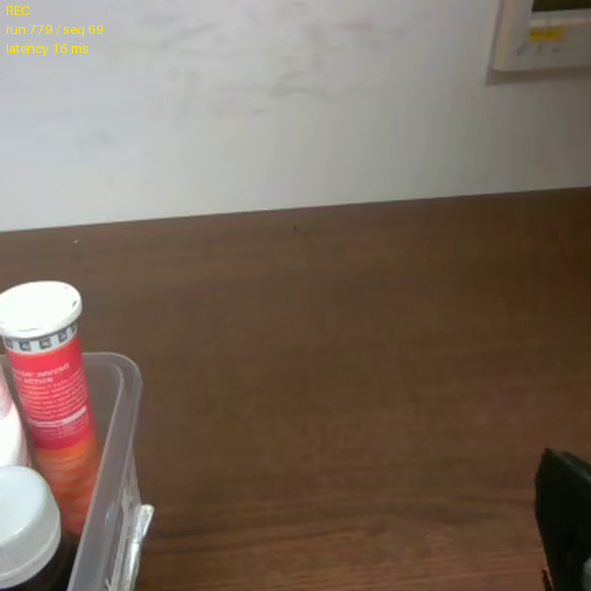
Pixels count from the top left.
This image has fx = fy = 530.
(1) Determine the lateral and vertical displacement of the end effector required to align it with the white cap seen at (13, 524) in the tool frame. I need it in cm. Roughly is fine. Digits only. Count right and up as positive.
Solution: [-6, -5]
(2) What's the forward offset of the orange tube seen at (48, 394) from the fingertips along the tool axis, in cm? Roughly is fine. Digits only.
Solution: 10
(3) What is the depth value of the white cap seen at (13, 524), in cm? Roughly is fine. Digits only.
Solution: 15
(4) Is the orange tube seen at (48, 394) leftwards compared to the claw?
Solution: Yep.
